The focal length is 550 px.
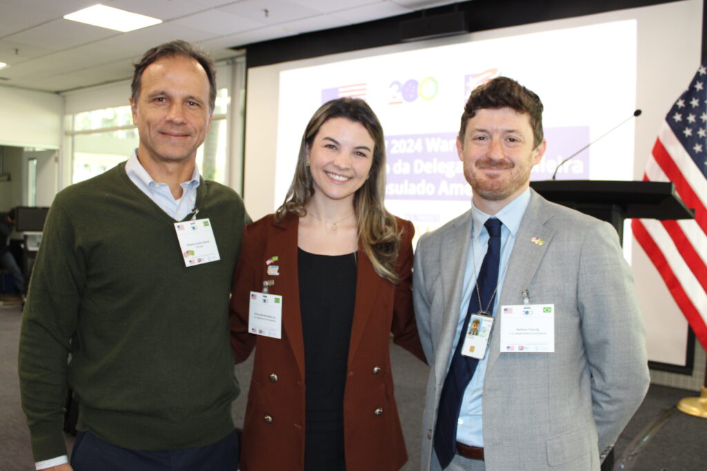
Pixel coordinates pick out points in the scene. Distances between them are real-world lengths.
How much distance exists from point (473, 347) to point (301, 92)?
6659 mm

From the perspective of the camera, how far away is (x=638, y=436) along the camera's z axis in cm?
378

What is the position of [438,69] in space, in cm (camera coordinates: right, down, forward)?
(96, -187, 626)

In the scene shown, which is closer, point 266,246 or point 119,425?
point 119,425

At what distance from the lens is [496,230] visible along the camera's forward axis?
1605mm

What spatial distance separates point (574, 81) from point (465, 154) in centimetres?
418

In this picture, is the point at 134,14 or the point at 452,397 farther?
the point at 134,14

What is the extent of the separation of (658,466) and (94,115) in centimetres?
1243

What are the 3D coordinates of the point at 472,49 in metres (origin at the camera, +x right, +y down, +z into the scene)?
(1.29, -2.01, 6.00)

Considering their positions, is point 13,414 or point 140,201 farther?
point 13,414

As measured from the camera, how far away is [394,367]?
18.5ft

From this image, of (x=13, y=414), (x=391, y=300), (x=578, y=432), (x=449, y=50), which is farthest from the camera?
(x=449, y=50)

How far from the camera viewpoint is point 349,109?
71.7 inches

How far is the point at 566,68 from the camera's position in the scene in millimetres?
5312

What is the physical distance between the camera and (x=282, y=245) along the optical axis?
1777mm

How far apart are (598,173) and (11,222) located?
871 cm

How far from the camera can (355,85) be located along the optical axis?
23.0 feet

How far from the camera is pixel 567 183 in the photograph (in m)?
2.20

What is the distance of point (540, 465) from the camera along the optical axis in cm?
144

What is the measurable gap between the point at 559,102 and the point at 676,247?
1827 millimetres

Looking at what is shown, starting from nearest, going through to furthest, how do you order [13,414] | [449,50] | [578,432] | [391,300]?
[578,432] → [391,300] → [13,414] → [449,50]

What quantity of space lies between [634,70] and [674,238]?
168cm

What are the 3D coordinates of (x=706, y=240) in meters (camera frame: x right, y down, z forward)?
(2.59, 0.04, 4.06)
